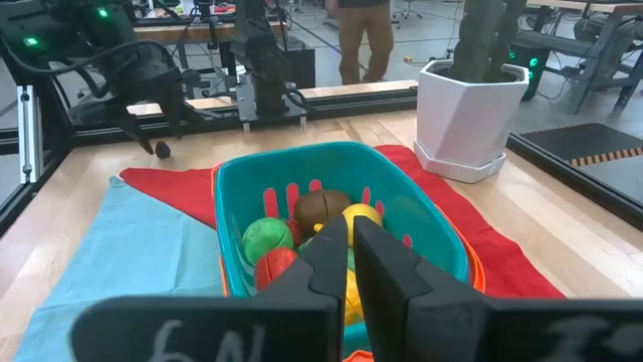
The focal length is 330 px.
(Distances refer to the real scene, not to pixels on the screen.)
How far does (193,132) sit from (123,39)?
20.1cm

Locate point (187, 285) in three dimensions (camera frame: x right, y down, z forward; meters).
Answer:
(-0.128, 0.101, 0.310)

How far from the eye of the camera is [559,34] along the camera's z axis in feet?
11.257

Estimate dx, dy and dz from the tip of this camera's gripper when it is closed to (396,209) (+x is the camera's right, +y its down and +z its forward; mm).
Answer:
(59, 10, 194)

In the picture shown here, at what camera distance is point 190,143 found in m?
0.570

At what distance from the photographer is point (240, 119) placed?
593mm

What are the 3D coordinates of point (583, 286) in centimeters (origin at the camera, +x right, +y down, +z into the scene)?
(25.3, 10.3, 31.2)

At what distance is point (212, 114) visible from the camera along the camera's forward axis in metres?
0.613

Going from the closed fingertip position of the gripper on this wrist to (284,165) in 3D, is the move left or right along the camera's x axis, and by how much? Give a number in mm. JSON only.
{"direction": "left", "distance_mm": 51}

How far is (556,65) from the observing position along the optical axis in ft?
11.178

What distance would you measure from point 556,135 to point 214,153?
304.6 cm

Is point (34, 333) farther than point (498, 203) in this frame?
No

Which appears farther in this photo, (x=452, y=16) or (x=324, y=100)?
(x=452, y=16)

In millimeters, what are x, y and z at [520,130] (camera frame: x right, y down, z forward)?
(1719, -423, 2789)

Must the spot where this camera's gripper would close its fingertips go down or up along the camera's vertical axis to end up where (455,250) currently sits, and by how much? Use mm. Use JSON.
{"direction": "down", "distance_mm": 30}

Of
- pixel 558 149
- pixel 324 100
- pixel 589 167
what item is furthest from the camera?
pixel 558 149

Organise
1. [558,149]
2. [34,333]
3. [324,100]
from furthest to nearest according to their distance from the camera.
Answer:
[558,149] > [324,100] > [34,333]

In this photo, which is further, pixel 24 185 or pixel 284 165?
pixel 24 185

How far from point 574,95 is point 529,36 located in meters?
0.737

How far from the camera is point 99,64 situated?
1.365ft

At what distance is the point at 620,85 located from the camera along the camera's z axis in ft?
10.598

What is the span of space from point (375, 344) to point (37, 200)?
526 millimetres

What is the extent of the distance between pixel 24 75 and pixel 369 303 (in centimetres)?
63.4

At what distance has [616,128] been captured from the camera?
2.793 meters

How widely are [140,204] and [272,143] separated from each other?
233mm

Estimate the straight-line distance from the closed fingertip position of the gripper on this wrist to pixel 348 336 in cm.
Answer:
9.3

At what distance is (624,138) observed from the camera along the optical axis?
8.593 feet
